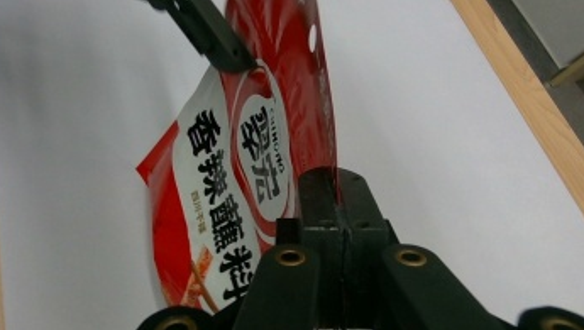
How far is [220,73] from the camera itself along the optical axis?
0.633ft

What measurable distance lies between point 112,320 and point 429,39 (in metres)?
0.42

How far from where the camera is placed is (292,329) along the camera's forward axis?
0.179 ft

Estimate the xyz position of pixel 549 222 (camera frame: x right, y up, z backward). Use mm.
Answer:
(250, -56, -352)

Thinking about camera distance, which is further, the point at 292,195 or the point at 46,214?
the point at 46,214

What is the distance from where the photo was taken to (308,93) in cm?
12.2

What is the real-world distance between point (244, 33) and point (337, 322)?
0.14 meters

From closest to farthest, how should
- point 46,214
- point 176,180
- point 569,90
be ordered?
point 176,180
point 46,214
point 569,90

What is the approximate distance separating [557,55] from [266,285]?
1631 millimetres

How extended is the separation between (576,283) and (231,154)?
34.4 centimetres

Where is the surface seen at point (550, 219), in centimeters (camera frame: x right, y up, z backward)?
(25.4, -5.3, -35.4)

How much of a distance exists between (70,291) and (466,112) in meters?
0.39

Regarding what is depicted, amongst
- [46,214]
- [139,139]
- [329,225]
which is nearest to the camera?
[329,225]

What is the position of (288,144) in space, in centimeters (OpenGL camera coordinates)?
(-0.1, 0.8, -14.4)

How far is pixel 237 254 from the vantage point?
0.19 m

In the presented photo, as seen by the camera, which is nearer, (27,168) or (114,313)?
(114,313)

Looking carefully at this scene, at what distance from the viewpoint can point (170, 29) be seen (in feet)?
1.17

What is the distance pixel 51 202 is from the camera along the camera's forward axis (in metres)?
0.27

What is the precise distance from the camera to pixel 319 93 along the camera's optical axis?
11.4 cm

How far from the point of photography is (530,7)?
4.459 ft

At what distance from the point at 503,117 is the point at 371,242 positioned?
1.273 feet

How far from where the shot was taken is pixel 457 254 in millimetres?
318

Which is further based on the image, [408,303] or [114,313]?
[114,313]
